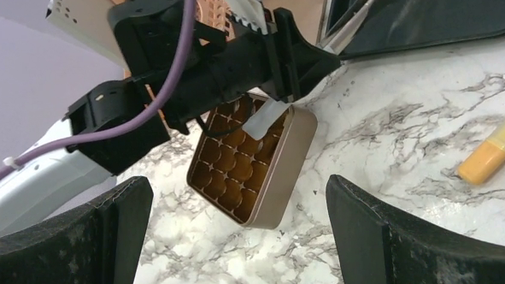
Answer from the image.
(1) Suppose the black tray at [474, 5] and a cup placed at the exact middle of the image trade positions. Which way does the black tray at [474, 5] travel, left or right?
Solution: left
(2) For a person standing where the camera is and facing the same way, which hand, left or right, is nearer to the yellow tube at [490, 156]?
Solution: right
